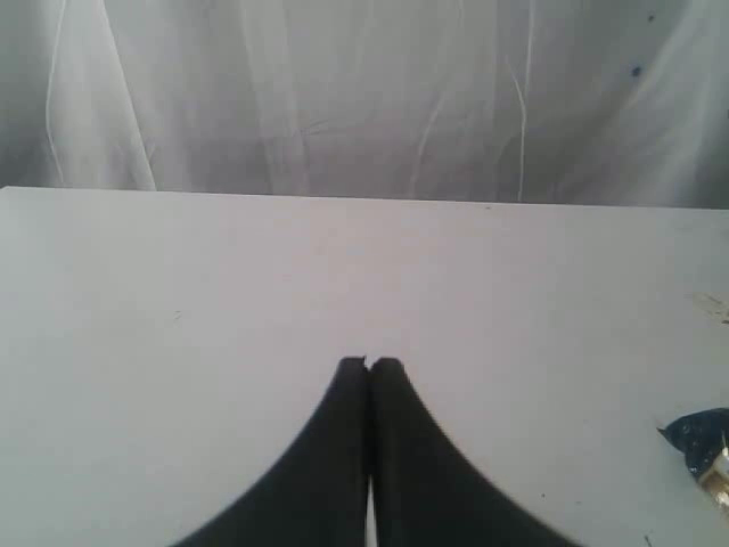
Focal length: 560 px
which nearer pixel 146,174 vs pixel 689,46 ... Pixel 689,46
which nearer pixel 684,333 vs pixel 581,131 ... Pixel 684,333
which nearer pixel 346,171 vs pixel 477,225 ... Pixel 477,225
